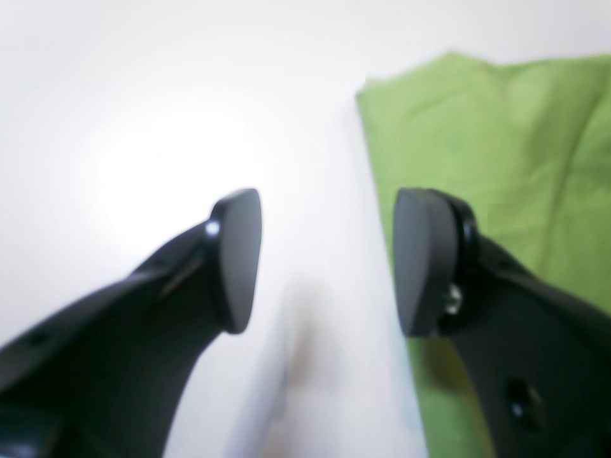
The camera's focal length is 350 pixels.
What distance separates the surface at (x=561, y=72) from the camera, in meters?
~0.174 m
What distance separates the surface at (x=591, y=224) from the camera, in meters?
~0.160 m
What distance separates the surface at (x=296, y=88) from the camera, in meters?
~0.187 m
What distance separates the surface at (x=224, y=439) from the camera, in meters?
~0.140 m
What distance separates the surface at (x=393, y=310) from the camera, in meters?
~0.156 m
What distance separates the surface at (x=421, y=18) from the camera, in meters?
~0.203 m
